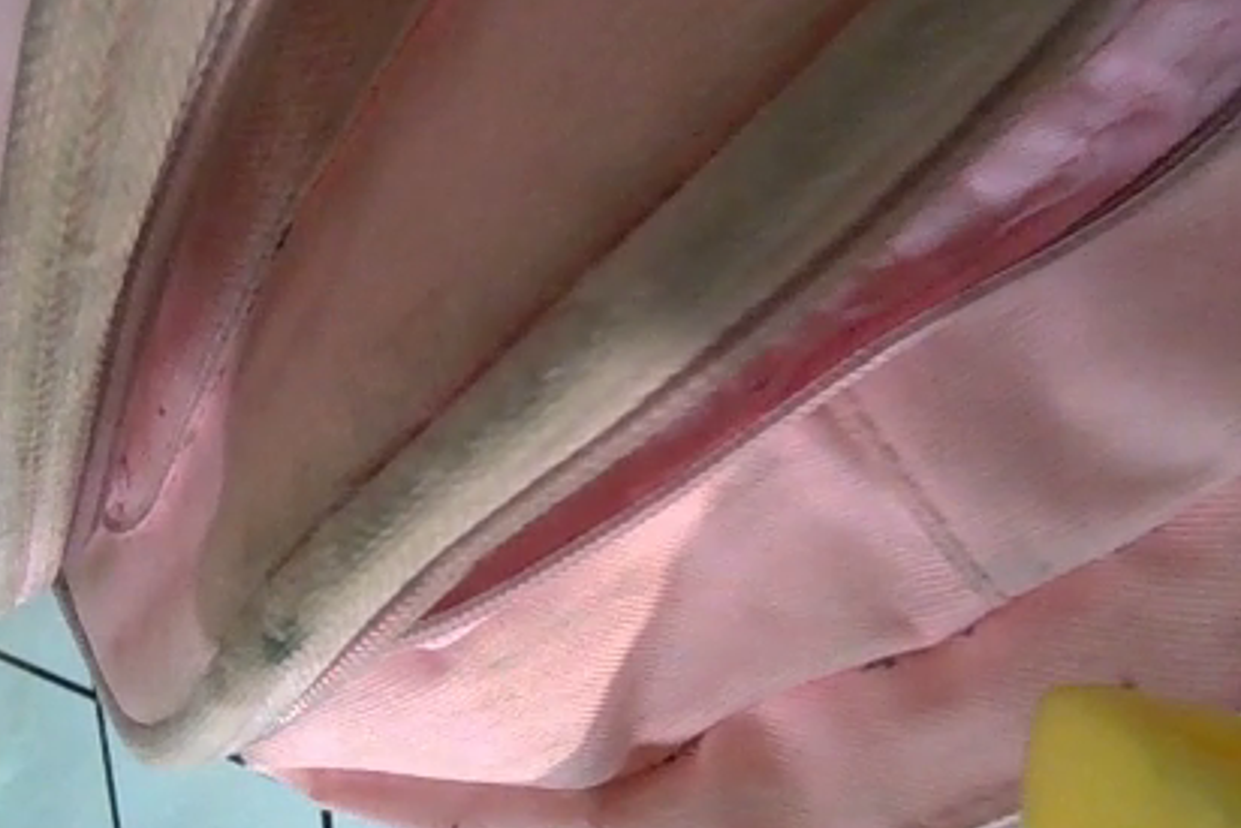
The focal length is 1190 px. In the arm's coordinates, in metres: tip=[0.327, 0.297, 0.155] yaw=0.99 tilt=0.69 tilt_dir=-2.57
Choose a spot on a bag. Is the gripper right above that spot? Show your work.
Bag: at (643, 350)
Spot straight below the gripper: (780, 526)
Offset right in the image: about 0.002 m
Offset up in the image: about 0.029 m
Image right, in the arm's axes = (cos(yaw), sin(yaw)) = (cos(0.99), sin(0.99)) = (0.549, 0.836)
Image up, in the arm's axes = (-sin(yaw), cos(yaw)) = (-0.836, 0.549)
Move = offset right * image right + offset up * image up = 0.002 * (0.549, 0.836) + 0.029 * (-0.836, 0.549) = (-0.023, 0.018) m
Goal = tip + move = (0.327, 0.297) + (-0.023, 0.018) = (0.304, 0.315) m
Distance to move = sqrt((-0.023)^2 + 0.018^2) = 0.029 m
Lined up (within 0.02 m)? 0.029 >= 0.02, so no
